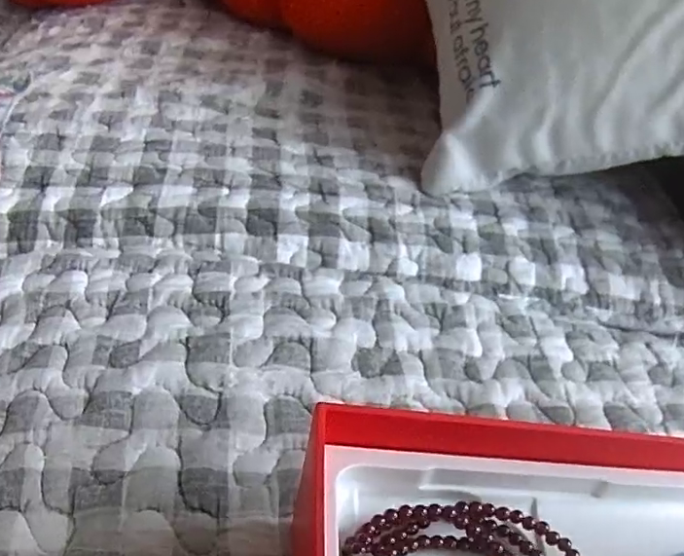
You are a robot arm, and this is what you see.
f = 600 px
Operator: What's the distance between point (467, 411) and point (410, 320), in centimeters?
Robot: 5.4 centimeters.
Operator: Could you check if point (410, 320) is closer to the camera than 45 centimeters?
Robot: Yes.
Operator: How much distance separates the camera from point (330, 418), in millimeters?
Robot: 183 millimeters.
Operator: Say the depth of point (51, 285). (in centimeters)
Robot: 28.6 centimeters.
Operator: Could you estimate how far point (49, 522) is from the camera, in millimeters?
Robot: 199 millimeters.
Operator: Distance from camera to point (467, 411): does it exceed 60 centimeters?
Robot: No.
